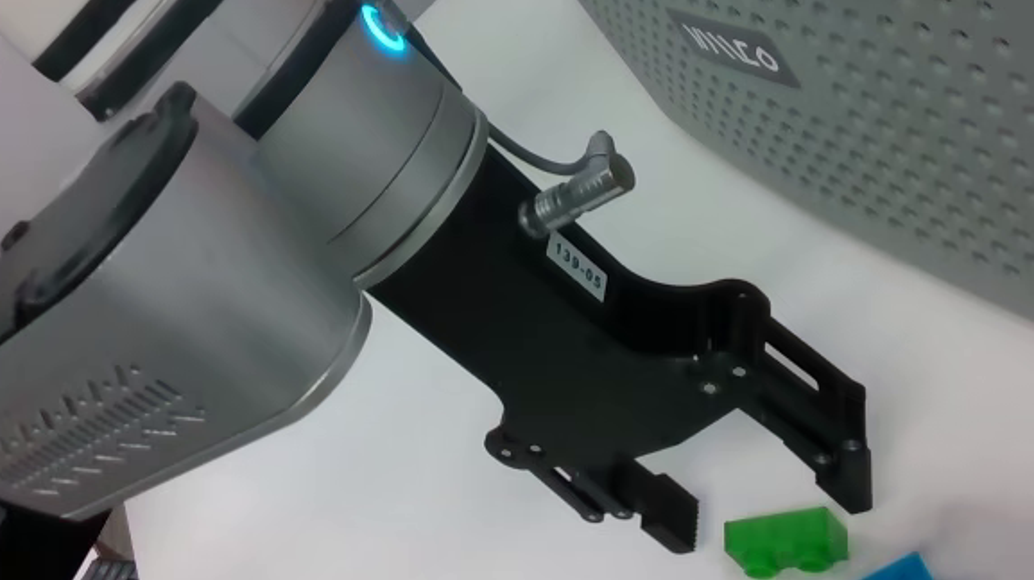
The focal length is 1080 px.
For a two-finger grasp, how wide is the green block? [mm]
15 millimetres
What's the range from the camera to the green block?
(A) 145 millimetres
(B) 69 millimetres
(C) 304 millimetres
(C) 304 millimetres
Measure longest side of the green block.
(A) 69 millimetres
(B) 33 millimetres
(B) 33 millimetres
